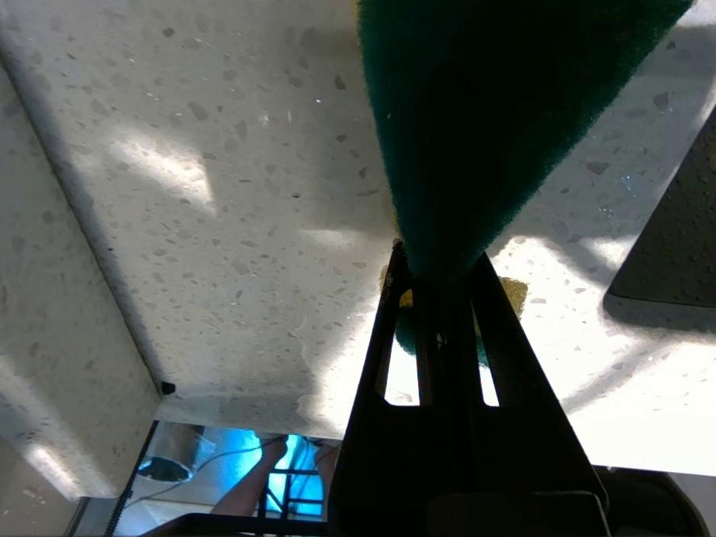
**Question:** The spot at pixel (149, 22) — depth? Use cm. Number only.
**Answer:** 10.7

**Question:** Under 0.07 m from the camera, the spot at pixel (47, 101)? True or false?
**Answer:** False

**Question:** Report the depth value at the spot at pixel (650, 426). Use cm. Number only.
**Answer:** 19.4

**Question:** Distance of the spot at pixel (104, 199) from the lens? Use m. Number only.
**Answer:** 0.144

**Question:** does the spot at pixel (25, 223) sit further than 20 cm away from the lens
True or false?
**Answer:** False

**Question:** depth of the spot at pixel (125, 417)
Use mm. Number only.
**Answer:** 191

